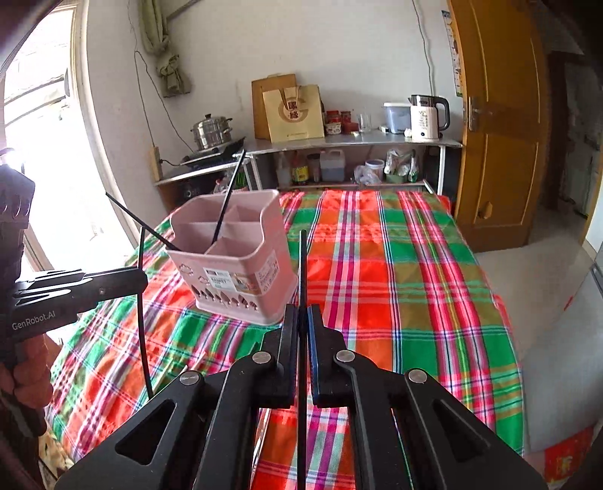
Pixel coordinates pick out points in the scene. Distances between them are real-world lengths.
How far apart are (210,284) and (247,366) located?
23.0cm

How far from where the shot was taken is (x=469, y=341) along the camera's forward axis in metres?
0.201

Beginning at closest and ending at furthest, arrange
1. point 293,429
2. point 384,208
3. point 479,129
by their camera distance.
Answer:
point 293,429 < point 384,208 < point 479,129

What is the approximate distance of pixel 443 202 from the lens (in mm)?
487

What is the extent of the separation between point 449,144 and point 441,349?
108.2 centimetres

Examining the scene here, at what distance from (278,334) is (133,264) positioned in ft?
1.759

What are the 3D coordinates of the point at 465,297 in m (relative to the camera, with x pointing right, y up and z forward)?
(0.224, -0.060, 0.251)

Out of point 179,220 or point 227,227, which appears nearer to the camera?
point 227,227

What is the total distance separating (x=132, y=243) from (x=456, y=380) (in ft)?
5.548

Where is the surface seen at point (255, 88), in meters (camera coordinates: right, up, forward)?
(-0.300, 1.113, 1.257)

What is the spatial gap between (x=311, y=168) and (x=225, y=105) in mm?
799

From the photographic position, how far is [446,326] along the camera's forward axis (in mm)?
229

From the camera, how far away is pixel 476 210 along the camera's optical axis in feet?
3.534

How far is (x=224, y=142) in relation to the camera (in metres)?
1.281

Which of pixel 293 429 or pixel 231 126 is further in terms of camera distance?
pixel 231 126

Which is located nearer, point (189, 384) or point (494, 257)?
point (189, 384)

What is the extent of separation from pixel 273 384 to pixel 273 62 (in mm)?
1702

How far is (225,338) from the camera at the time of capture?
27.6 centimetres

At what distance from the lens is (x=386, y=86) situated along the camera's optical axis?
111.7 cm

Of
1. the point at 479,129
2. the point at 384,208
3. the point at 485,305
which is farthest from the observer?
the point at 479,129

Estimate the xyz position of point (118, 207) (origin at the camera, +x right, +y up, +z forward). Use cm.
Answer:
(-114.3, 28.5, 111.7)

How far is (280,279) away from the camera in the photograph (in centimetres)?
29.3

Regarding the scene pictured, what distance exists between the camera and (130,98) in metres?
0.921
